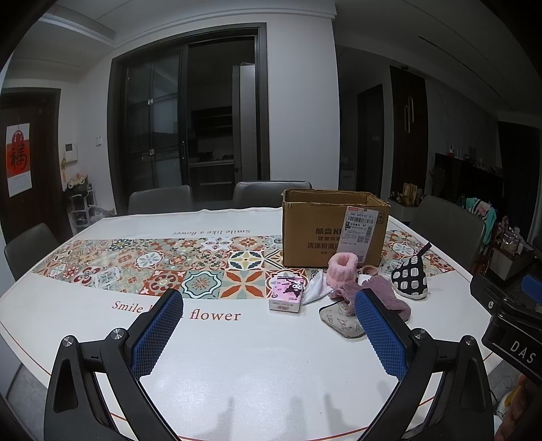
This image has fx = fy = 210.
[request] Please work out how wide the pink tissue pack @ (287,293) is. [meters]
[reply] 0.054 meters
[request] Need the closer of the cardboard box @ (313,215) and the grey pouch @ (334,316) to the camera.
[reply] the grey pouch
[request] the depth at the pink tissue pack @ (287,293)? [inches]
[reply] 13.6 inches
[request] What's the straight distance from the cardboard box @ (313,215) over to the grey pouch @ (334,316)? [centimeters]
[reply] 20.1 centimeters
